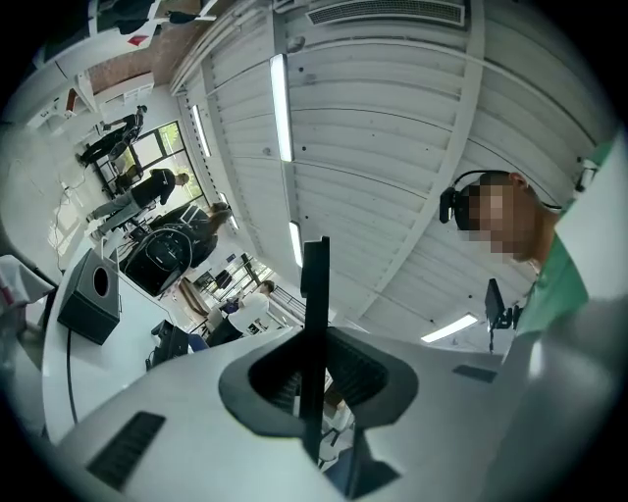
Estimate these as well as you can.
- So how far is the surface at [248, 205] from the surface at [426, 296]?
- Just about 4.46 m.
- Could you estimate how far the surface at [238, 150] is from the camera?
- It's about 2.54 m away.
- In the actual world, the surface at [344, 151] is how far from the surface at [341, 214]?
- Somewhere around 0.89 m.
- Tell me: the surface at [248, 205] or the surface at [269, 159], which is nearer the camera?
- The surface at [269, 159] is the nearer one.
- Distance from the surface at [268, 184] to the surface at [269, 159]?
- roughly 0.54 m
